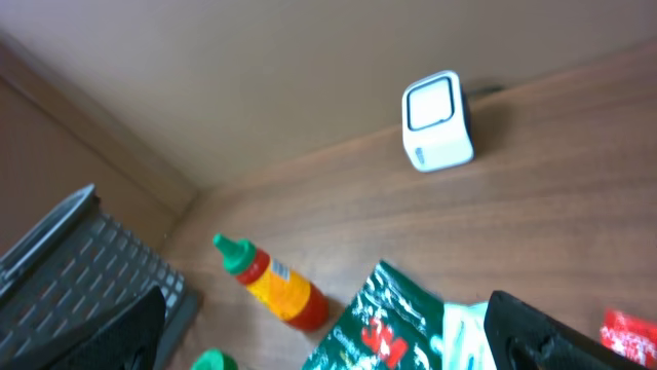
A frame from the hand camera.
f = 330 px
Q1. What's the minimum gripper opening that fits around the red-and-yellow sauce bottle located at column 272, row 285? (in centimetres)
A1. A gripper closing on the red-and-yellow sauce bottle located at column 272, row 285 needs an opening of about 4.9 cm.

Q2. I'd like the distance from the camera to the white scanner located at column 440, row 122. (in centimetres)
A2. From the lens, the white scanner located at column 440, row 122 is about 47.2 cm away.

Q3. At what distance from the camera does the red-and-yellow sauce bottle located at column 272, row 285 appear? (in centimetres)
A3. The range from the camera to the red-and-yellow sauce bottle located at column 272, row 285 is 38.5 cm.

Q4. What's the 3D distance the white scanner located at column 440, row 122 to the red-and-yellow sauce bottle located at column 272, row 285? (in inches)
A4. Going straight from the white scanner located at column 440, row 122 to the red-and-yellow sauce bottle located at column 272, row 285 covers 12.4 in.

